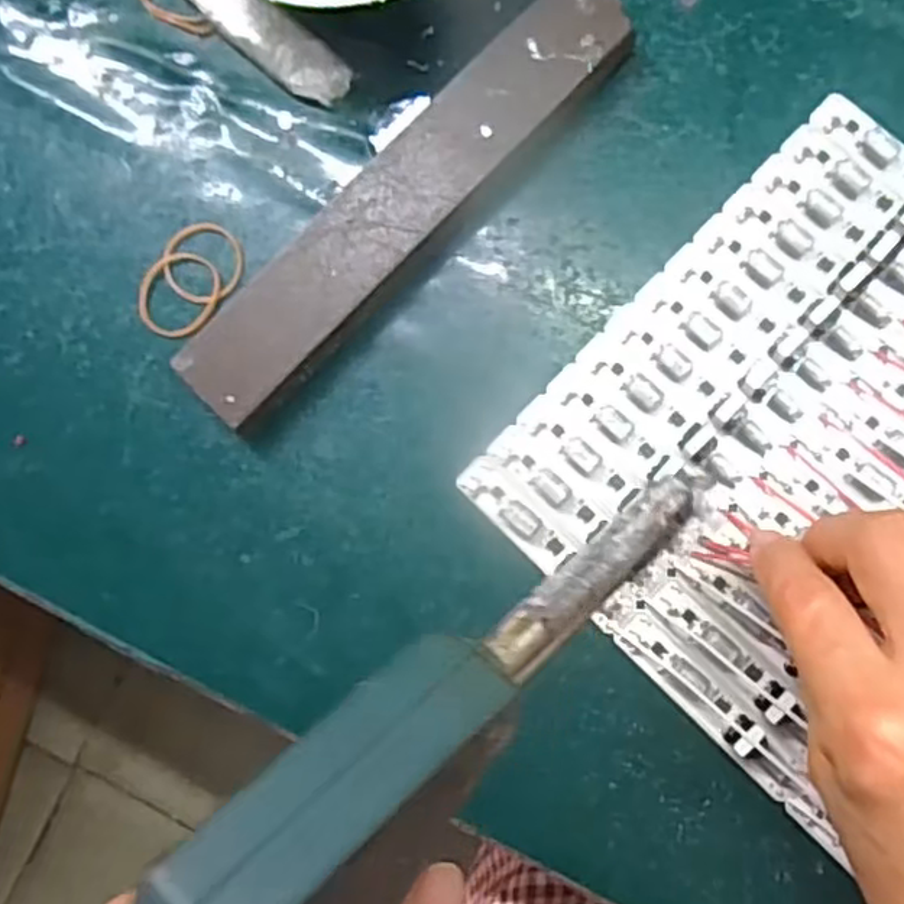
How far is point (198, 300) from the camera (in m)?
0.318
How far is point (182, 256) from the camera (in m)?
0.319
